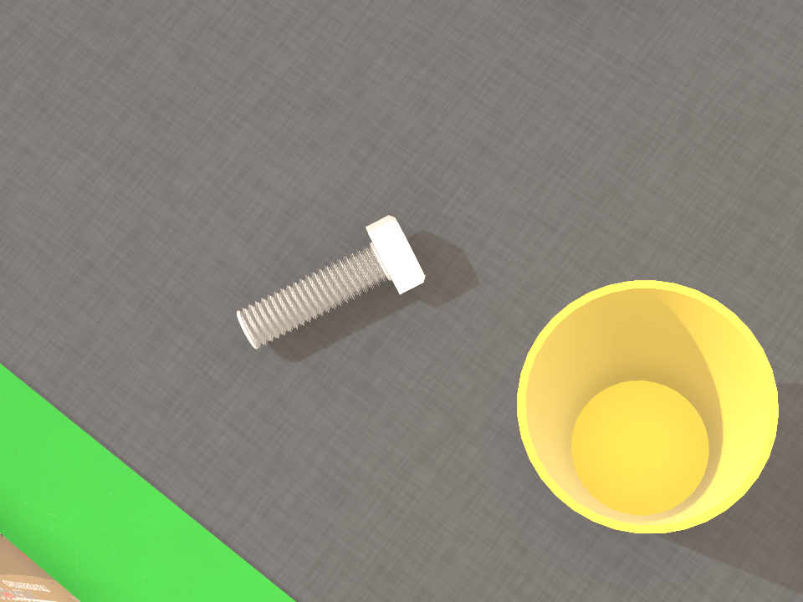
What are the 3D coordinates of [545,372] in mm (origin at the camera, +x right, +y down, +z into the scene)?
(55, 27, 507)

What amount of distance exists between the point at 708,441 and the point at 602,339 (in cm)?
8.0

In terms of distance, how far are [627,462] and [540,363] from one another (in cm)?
9.9

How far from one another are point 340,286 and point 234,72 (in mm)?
133

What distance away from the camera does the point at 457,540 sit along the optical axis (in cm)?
57.8

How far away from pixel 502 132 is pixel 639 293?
0.516ft

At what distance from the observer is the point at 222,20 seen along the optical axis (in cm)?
66.1

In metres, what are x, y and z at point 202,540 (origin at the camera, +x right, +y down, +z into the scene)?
(-0.185, 0.223, 1.241)

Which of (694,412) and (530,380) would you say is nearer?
(530,380)

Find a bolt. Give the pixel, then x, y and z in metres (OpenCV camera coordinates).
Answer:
(335, 284), at (-0.029, -0.007, 0.592)

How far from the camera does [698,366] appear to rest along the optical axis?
53.7 centimetres

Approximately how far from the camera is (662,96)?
617 mm

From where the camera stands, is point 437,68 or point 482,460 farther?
point 437,68

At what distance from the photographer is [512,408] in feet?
1.934

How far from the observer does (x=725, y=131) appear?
0.608 metres

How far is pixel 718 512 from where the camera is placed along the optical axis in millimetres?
463

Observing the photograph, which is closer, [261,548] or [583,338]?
[583,338]

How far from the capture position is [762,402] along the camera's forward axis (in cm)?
48.0
